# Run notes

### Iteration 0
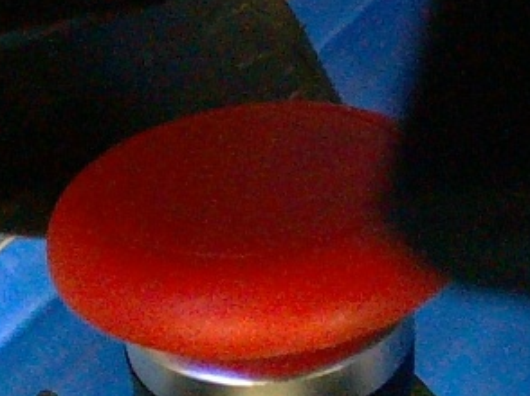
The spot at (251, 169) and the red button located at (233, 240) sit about 1.2 cm from each other.

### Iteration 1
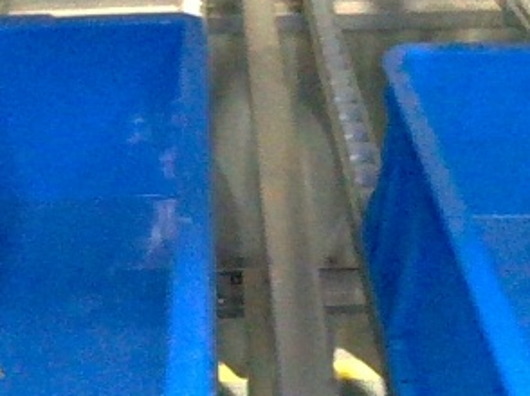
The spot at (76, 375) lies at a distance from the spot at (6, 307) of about 9.4 cm.

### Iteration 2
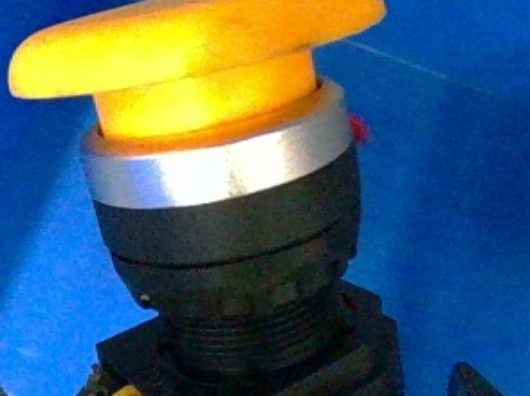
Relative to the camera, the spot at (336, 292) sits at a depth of 8.5 cm.
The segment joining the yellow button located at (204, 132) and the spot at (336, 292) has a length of 2.7 cm.

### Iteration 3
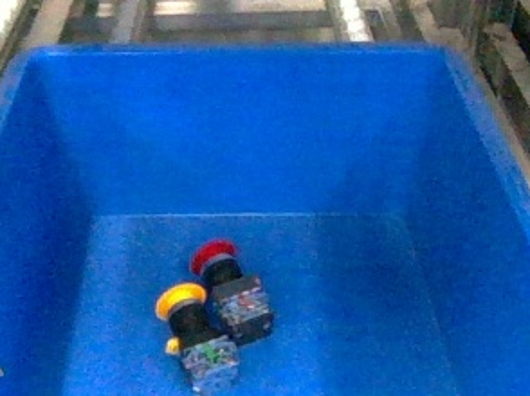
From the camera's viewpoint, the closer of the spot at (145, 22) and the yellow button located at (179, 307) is the yellow button located at (179, 307).
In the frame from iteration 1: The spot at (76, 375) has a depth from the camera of 50.1 cm.
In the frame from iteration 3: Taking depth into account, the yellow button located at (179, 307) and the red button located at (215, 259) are 5.5 cm apart.
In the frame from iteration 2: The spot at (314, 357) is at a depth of 8.2 cm.
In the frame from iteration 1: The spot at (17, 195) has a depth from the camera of 65.3 cm.
